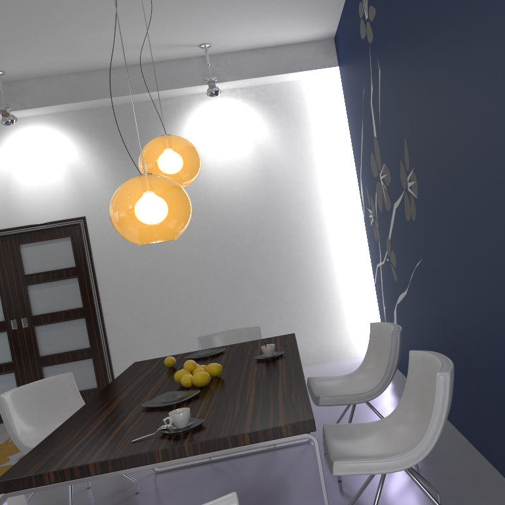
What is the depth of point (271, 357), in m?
3.39
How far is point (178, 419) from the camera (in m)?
2.23
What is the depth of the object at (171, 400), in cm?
274.7
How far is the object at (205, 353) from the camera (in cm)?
383.4
